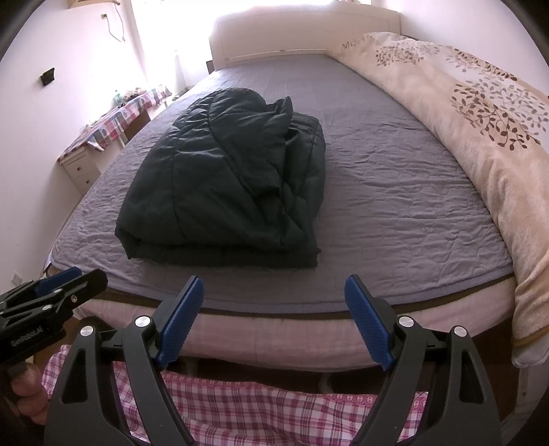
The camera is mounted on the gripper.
**Question:** Can you tell how much farther the camera is from the spot at pixel (x=427, y=119) than from the spot at pixel (x=234, y=161)? Report lengths in cm. Just the number.
**Answer:** 25.2

**Question:** Checking: how far is the spot at pixel (x=277, y=392) from the spot at pixel (x=427, y=119)? Report lengths in cm. Just the number.
**Answer:** 75.6

**Question:** The spot at pixel (x=373, y=215): how much farther than the spot at pixel (x=224, y=198)? Report lengths in cm. Just the number.
**Answer:** 8.3

**Question:** Tell me the distance between the spot at pixel (x=342, y=327) and the spot at pixel (x=136, y=331). Report lengths in cm. Just the number.
**Answer:** 21.4

**Question:** Distance of the spot at pixel (x=136, y=331) from the lens? Report lengths in cm. Just the number.
**Answer:** 6.6

**Question:** Report the depth value at the spot at pixel (x=342, y=327). Report lengths in cm. Just the number.
**Answer:** 21.9

**Question:** The spot at pixel (x=277, y=392) is how far from the camera? Report lengths in cm. Just the number.
**Answer:** 18.8

**Question:** How far does the spot at pixel (x=373, y=215) sit from the spot at pixel (x=224, y=198)? Report lengths in cm. Just the number.
**Answer:** 21.7

